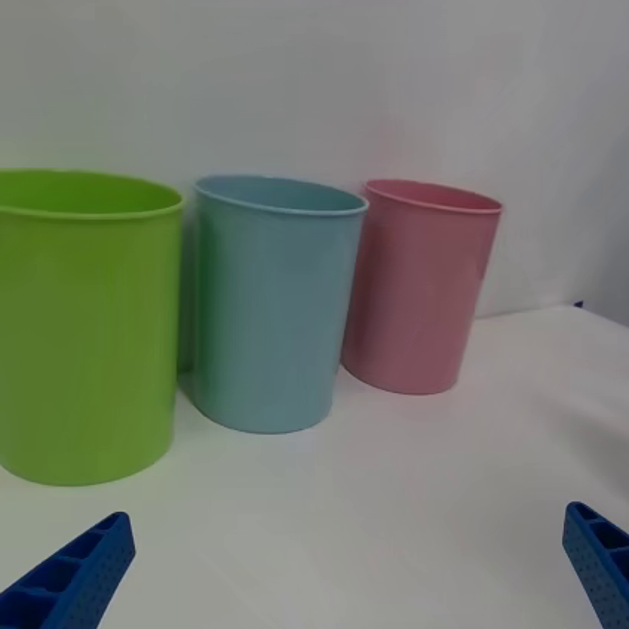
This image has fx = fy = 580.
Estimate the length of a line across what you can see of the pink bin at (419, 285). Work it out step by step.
Actual span ≈ 25.0 cm
Edge pixels: (400, 392), (435, 184)
Span in the image = sqrt((435 - 400)^2 + (392 - 184)^2) = 211 px
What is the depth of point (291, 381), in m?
0.534
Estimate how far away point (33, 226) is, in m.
0.365
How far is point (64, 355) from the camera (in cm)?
40.6
